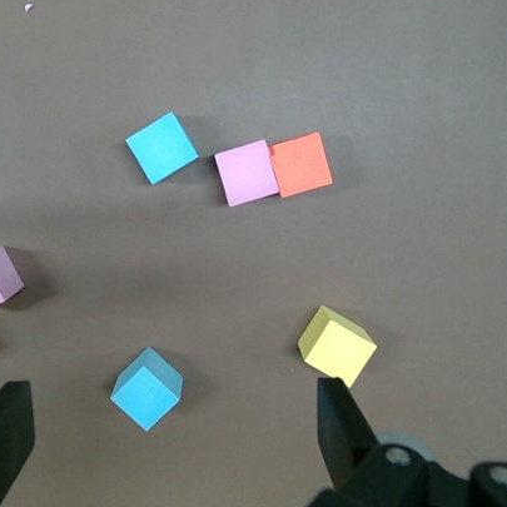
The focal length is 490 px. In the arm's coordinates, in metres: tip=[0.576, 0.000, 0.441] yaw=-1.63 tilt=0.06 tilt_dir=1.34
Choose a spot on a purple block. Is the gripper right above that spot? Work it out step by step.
Purple block: pixel (245, 165)
Spot straight below the gripper: (217, 218)
Offset right in the image ≈ 0.034 m
Offset up in the image ≈ 0.067 m
Image right, in the arm's axes = (cos(yaw), sin(yaw)) = (cos(-1.63), sin(-1.63)) = (-0.059, -0.998)
Image up, in the arm's axes = (-sin(yaw), cos(yaw)) = (0.998, -0.059)
Move = offset right × image right + offset up × image up = 0.034 × (-0.059, -0.998) + 0.067 × (0.998, -0.059) = (0.065, -0.038) m
Goal = tip + move = (0.576, 0.000) + (0.065, -0.038) = (0.641, -0.038) m
Distance to move = √(0.065² + (-0.038)²) = 0.075 m
Lined up (within 0.02 m)? 0.075 ≥ 0.02, so no
